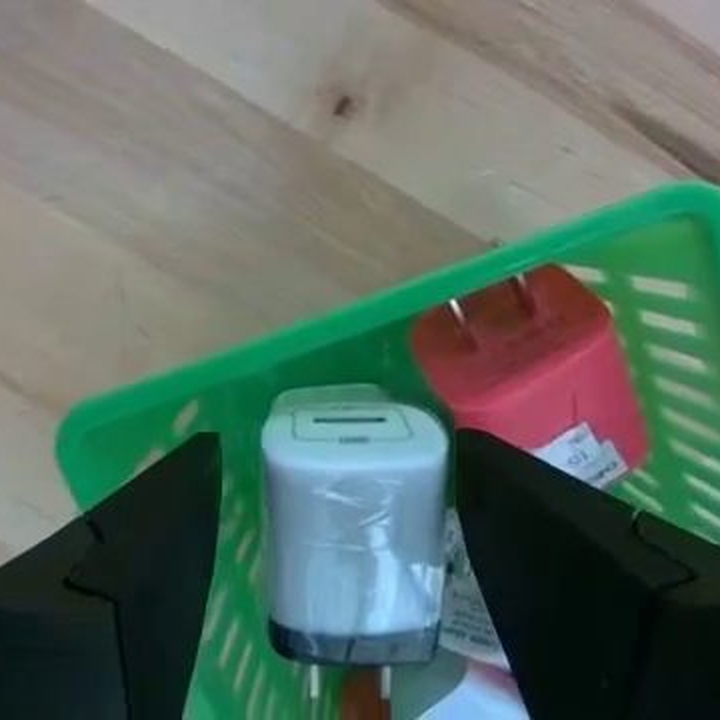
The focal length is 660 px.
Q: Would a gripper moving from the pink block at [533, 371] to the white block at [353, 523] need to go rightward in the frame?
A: no
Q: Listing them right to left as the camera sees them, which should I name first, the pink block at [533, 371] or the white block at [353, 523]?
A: the pink block
